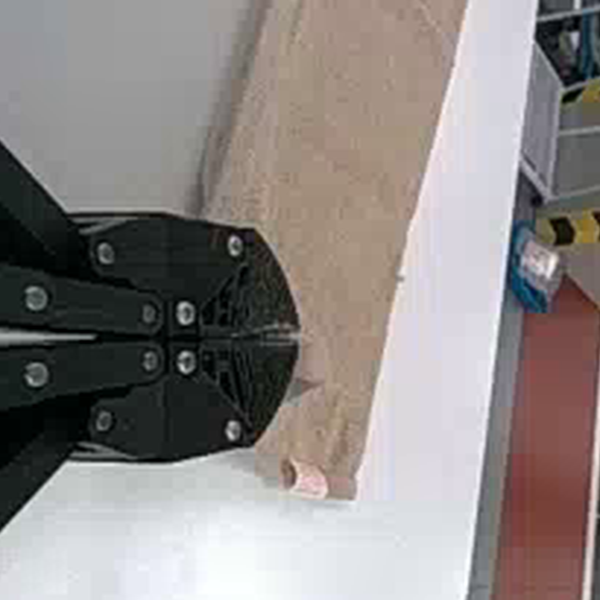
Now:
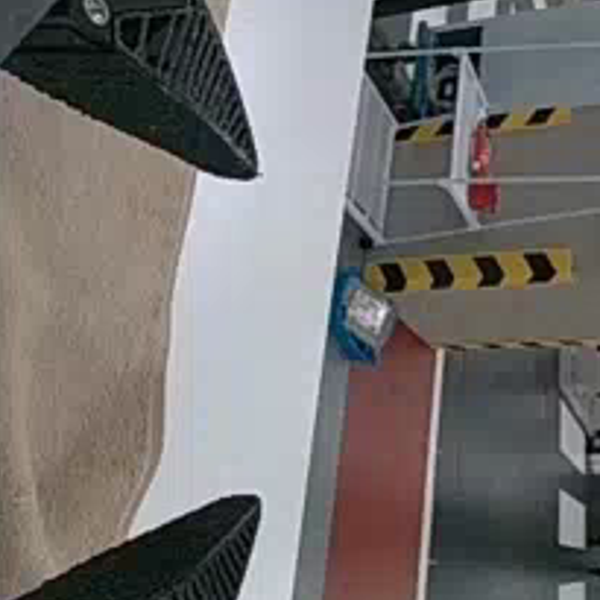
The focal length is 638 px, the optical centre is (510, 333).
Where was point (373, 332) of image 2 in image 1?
[544, 280]
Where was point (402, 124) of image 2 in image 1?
[568, 87]
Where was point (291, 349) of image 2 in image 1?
[493, 151]
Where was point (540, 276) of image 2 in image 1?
out of view
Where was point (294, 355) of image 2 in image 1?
[495, 156]
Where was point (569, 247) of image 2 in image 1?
out of view
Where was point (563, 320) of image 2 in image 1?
out of view
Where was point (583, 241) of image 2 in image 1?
out of view
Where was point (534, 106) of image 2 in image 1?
out of view
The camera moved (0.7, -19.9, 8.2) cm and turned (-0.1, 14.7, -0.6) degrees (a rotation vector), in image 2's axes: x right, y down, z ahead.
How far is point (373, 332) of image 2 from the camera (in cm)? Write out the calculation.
In image 1: (544, 280)
Lens distortion: small
Corrected for the turn = (544, 280) rotated by (0.1, -14.7, 0.6) degrees = (379, 277)
Shift in y = 277 - 332 = -55 px
Pixels from centre = 277 - 333 = -56 px
Depth = (focal length × move down - pixels from centre × move ahead) / shift = (638 × (-19.9) - (-56) × 8.2) / (-55) = (-12696.2 - (-459.2)) / (-55) = -12237 / (-55) = 222.5 cm
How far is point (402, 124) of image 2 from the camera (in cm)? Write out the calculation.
In image 1: (568, 87)
Lens distortion: small
Corrected for the turn = (568, 87) rotated by (0.1, -14.7, 0.6) degrees = (406, 83)
Shift in y = 83 - 124 = -41 px
Pixels from centre = 83 - 333 = -250 px
Depth = (focal length × move down - pixels from centre × move ahead) / shift = (638 × (-19.9) - (-250) × 8.2) / (-41) = (-12696.2 - (-2050)) / (-41) = -10646.2 / (-41) = 259.7 cm
